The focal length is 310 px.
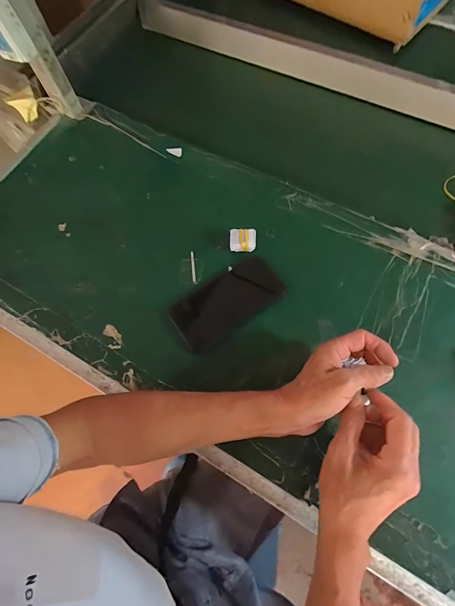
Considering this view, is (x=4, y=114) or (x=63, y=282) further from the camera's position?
(x=4, y=114)

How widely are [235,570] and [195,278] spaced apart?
16.18 inches

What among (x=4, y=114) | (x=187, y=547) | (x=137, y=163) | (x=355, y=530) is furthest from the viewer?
(x=4, y=114)

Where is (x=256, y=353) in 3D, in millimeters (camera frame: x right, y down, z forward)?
(39, 68, 424)

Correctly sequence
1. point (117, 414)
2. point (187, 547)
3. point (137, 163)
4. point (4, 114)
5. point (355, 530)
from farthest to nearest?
point (4, 114)
point (137, 163)
point (187, 547)
point (117, 414)
point (355, 530)

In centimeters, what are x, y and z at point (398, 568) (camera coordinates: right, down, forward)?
(18.4, 28.6, 33.5)

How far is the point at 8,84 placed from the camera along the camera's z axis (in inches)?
23.11

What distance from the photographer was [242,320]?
43.6cm

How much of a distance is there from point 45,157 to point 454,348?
0.696 metres

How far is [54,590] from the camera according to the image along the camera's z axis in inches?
9.79

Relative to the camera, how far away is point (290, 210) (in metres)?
0.491

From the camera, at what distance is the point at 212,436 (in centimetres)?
33.9

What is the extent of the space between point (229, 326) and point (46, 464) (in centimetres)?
25.3

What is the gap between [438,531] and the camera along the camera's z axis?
34.5cm

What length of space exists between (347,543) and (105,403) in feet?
0.881

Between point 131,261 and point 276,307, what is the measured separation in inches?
9.07

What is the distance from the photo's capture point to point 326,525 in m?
0.282

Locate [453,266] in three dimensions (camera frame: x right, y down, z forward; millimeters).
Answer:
(324, -52, 447)

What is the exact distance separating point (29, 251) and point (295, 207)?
424mm

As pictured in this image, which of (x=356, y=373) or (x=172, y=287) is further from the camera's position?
(x=172, y=287)

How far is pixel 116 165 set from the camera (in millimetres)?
527

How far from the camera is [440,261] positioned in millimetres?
450

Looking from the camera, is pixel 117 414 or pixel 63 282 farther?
pixel 63 282
